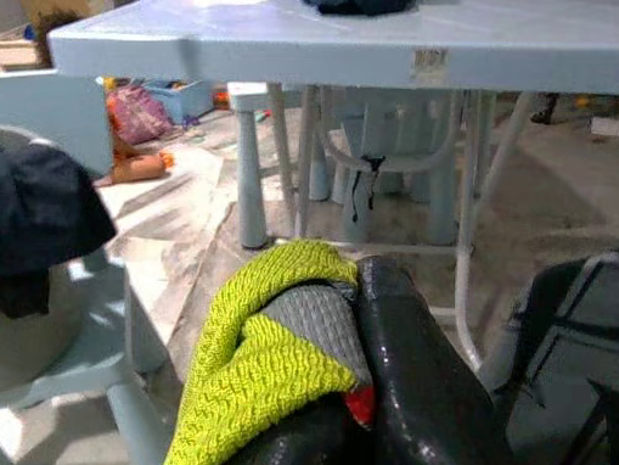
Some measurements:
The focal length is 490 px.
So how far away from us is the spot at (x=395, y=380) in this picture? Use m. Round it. 0.06 m
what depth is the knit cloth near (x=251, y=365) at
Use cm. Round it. 6 cm
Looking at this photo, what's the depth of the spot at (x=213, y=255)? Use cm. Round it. 143 cm
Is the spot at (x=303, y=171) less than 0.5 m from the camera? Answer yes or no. no
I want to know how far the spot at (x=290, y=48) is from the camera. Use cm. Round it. 46 cm
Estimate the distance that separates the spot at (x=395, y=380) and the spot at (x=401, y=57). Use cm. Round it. 44 cm
